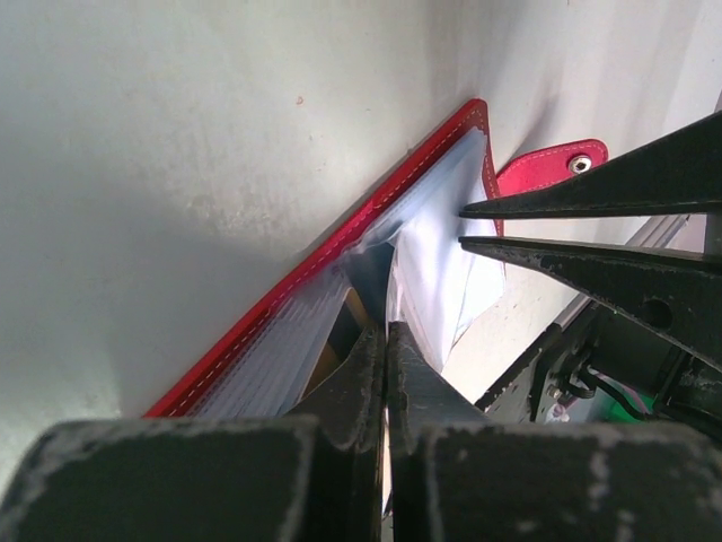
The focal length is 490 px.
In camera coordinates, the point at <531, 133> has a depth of 203 mm.
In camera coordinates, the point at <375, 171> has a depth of 142 mm.
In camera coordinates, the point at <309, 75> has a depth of 113 mm.
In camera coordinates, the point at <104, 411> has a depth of 110 mm.
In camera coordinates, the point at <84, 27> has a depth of 80 mm.
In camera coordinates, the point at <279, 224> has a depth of 124 mm.
